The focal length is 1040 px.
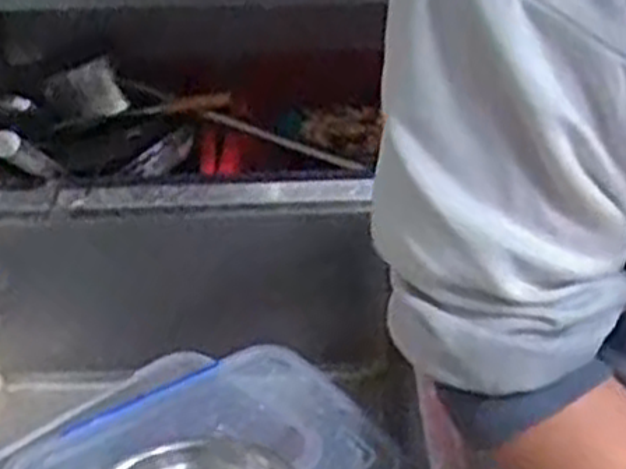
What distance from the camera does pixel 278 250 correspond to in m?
1.272

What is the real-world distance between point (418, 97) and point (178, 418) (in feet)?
2.305

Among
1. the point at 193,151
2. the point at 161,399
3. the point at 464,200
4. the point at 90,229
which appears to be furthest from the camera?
the point at 193,151

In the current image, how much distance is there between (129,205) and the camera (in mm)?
1268

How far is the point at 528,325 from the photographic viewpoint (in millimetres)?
510

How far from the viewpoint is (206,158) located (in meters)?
1.459

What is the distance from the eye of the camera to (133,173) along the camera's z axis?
1.387 m

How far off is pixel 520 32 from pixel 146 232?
0.881 metres

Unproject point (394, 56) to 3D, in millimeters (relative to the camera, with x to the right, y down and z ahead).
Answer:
(39, -86, 500)

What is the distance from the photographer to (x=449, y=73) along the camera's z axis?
1.548ft

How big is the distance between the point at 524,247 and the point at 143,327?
3.046 ft

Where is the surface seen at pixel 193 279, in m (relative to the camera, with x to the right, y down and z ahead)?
(-0.150, 0.057, 1.308)

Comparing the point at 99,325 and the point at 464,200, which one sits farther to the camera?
the point at 99,325

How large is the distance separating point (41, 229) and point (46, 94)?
38.9 cm

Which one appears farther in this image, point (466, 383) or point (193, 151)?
point (193, 151)

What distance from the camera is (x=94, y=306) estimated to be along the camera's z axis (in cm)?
134.2

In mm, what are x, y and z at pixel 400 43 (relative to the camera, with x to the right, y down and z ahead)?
(41, -90, 492)

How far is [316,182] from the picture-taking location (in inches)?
49.98

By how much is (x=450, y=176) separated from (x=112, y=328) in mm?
938

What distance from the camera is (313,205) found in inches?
49.33

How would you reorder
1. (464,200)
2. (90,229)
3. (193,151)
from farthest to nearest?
1. (193,151)
2. (90,229)
3. (464,200)

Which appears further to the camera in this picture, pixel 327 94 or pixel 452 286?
pixel 327 94

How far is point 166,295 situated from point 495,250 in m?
0.881
